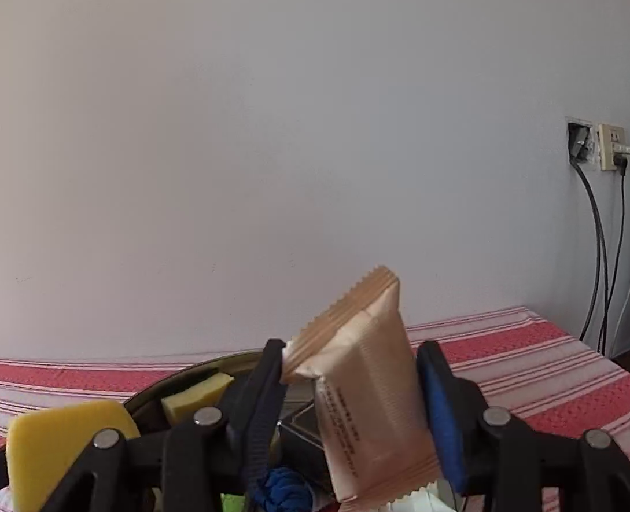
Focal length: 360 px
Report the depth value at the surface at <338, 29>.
Approximately 387mm.
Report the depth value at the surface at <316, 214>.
Approximately 444mm.
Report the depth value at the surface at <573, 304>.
Approximately 535mm.
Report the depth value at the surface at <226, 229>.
Approximately 435mm.
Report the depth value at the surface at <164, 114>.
Approximately 389mm.
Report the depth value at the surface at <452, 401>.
Approximately 82mm.
